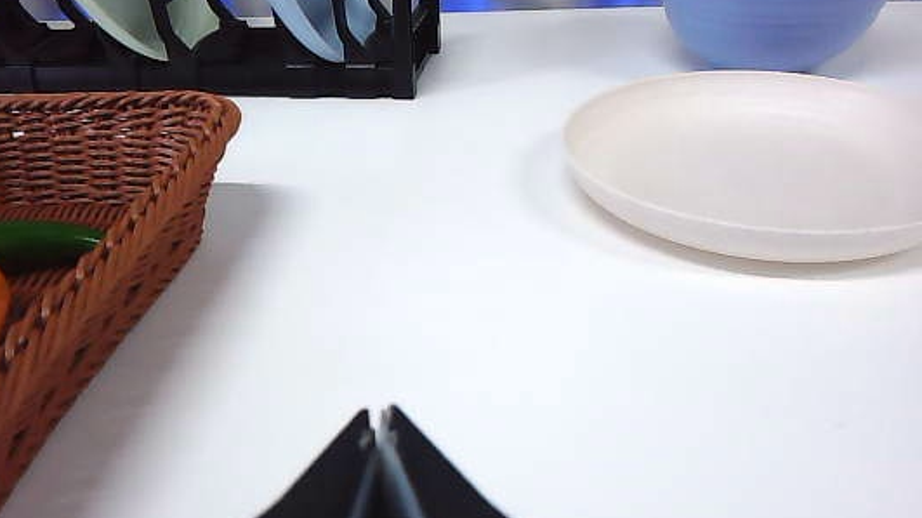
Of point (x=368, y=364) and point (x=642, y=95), point (x=368, y=364) is lower.
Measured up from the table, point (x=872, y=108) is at 2.3 cm.
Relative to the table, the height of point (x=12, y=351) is 6.4 cm.
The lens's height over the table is 20.2 cm.
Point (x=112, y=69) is 2.1 cm above the table.
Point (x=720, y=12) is 5.5 cm above the table.
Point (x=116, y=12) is 6.6 cm above the table.
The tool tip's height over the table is 10.8 cm.
